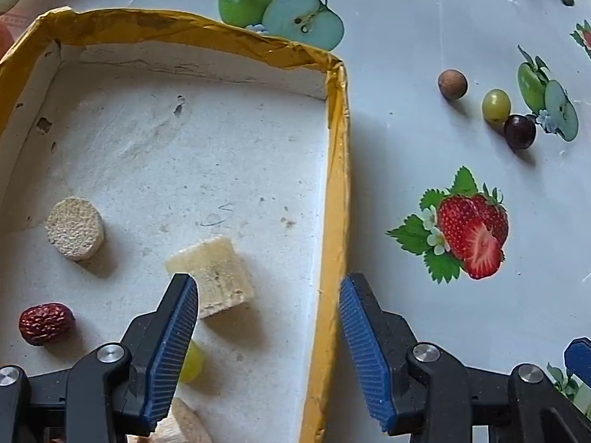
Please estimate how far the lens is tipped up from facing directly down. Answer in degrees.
19 deg
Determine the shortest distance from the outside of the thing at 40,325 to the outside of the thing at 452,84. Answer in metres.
0.260 m
